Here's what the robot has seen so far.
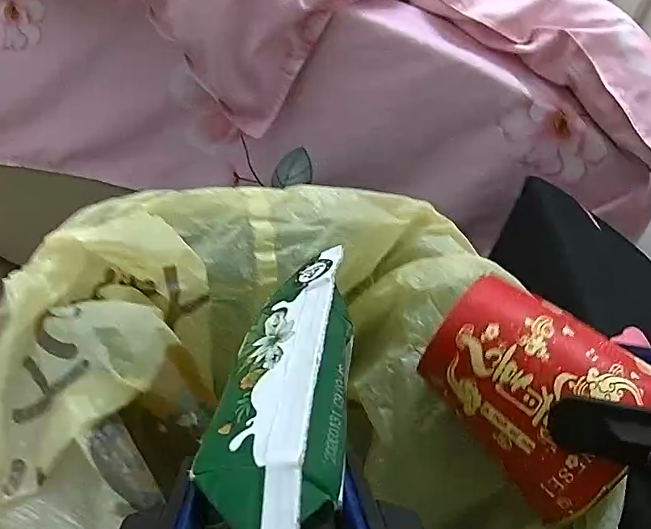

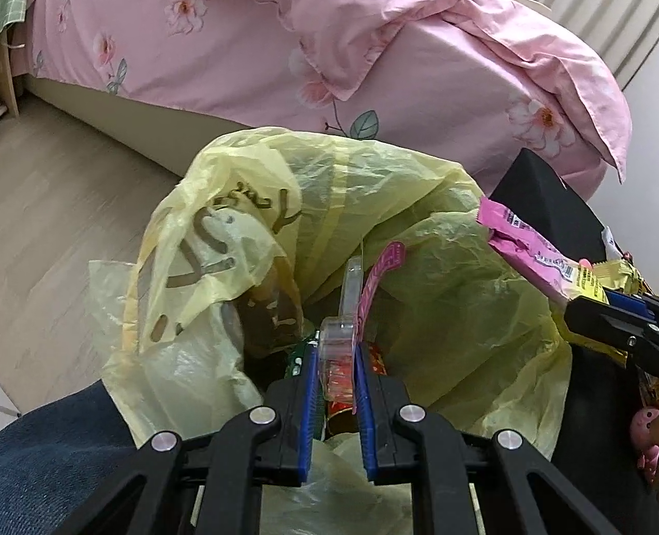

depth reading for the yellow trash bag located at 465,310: 9 inches.
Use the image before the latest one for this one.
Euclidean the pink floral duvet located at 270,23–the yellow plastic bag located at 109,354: 13 inches.
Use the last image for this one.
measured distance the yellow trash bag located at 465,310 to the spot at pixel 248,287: 7 inches.
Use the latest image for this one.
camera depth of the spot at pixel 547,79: 12 inches.
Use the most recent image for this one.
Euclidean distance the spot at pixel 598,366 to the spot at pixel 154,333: 10 inches.
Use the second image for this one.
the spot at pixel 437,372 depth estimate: 9 inches.
